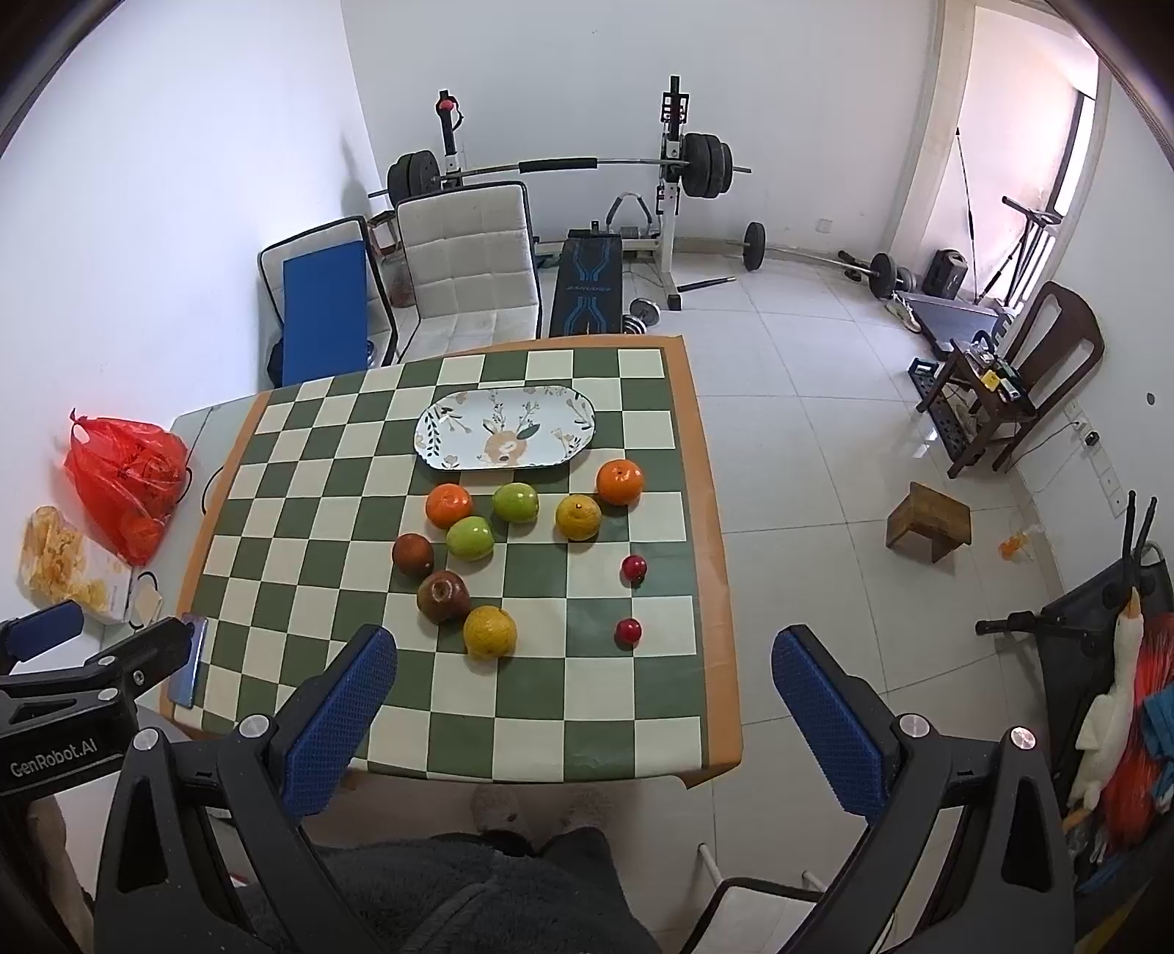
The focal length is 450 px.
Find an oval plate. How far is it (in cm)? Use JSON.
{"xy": [536, 425], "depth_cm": 68.8}
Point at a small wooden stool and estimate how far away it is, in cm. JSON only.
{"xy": [927, 511], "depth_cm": 117.0}
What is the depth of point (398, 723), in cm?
47.1
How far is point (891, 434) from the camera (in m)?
1.60
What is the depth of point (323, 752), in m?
0.07
